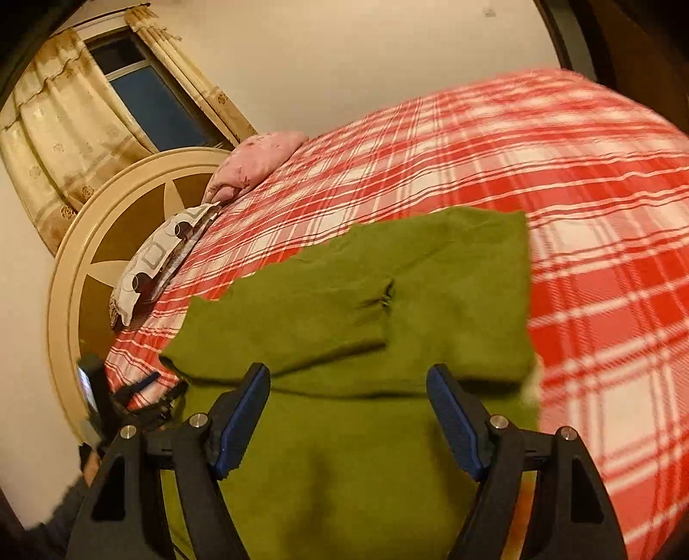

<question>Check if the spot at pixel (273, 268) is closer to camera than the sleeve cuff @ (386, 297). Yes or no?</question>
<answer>no</answer>
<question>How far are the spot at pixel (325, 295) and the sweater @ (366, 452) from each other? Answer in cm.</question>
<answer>approx 17.0 cm</answer>
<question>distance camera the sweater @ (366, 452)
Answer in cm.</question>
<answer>15.5 cm.</answer>
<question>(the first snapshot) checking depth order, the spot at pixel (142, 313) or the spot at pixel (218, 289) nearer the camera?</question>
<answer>The closer one is the spot at pixel (218, 289).</answer>
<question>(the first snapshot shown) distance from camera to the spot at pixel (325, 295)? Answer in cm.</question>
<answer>It's roughly 28.2 cm from the lens.</answer>
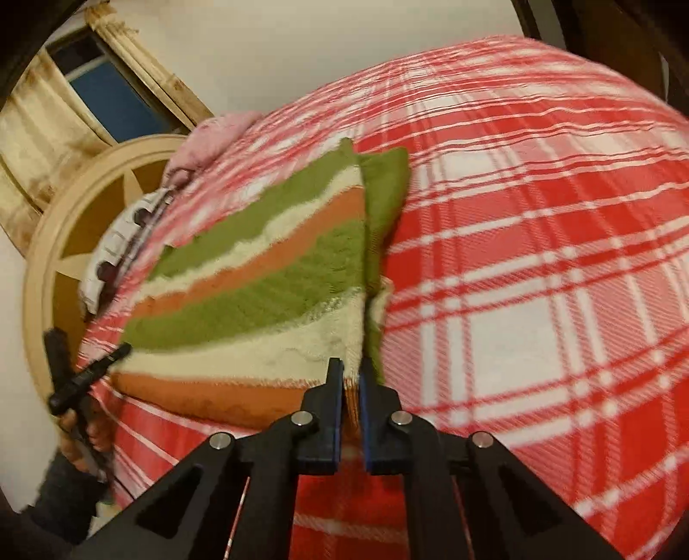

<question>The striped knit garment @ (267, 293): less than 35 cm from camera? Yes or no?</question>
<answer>yes</answer>
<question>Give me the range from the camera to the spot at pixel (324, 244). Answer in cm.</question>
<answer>I'd say 16.9 cm.</answer>
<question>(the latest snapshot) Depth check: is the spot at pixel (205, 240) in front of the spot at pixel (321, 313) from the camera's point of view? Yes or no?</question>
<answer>no</answer>
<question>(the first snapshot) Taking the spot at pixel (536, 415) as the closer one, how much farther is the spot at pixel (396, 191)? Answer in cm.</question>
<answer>Something like 26.9 cm.</answer>
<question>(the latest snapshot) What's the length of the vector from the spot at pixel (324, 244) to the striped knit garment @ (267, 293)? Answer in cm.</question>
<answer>Somewhere around 5.4 cm.</answer>
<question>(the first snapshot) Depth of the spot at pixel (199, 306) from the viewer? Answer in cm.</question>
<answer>37.7 cm from the camera.</answer>
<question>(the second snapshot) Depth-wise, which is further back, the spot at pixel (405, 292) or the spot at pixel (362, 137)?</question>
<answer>Looks like the spot at pixel (362, 137).</answer>
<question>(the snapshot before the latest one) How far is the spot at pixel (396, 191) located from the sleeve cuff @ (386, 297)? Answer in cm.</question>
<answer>Best guess: 22.5 cm.</answer>
